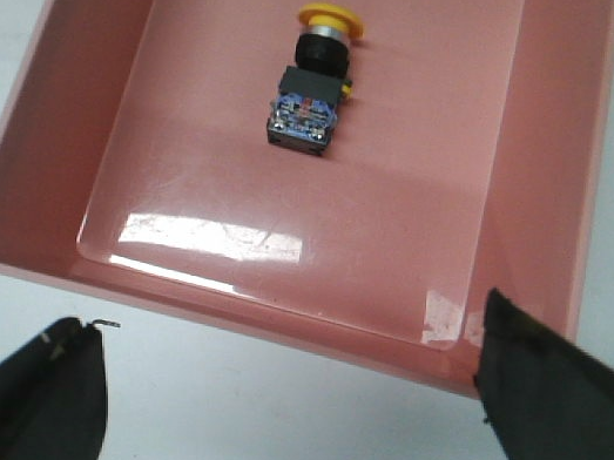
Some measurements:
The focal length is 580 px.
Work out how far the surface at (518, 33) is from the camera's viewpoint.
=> Depth: 34.6 centimetres.
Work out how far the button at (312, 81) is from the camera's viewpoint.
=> Depth: 30.6 centimetres.
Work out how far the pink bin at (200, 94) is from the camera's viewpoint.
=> Depth: 33.2 centimetres.
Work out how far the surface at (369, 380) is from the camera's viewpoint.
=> Depth: 32.1 centimetres.
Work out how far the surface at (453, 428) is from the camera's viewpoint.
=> Depth: 32.3 centimetres.
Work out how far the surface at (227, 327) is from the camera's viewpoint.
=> Depth: 22.1 centimetres.
